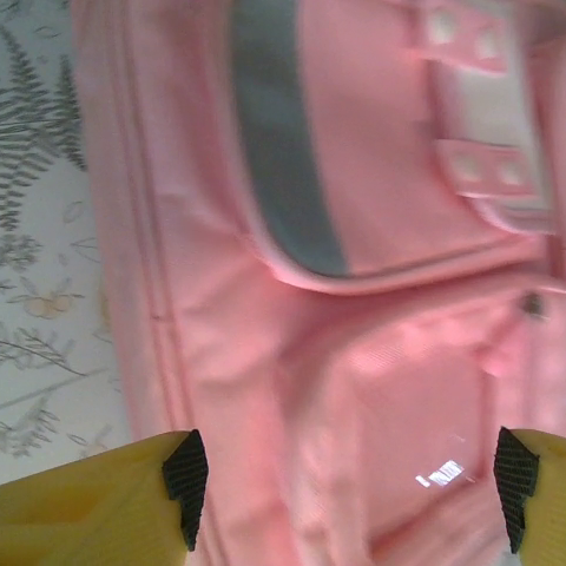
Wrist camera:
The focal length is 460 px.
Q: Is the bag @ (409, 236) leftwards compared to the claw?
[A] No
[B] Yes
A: [A] No
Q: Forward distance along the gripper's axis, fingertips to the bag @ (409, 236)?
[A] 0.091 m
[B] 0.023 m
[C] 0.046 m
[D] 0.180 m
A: [A] 0.091 m
